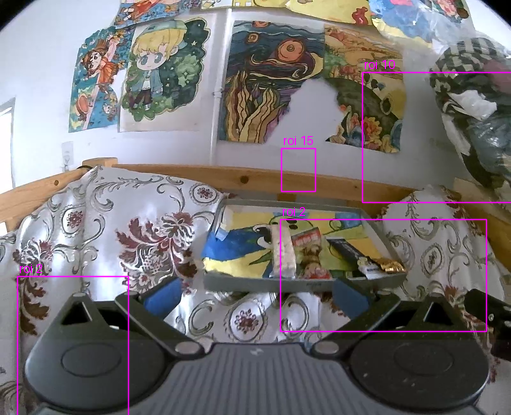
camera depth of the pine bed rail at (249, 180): 57.7 centimetres
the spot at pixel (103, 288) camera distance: 27.4 centimetres
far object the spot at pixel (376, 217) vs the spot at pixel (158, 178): the spot at pixel (376, 217)
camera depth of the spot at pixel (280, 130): 60.0 centimetres
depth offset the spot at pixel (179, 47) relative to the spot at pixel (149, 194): 9.2 centimetres
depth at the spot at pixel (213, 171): 57.0 centimetres
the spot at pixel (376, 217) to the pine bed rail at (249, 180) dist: 34.5 centimetres
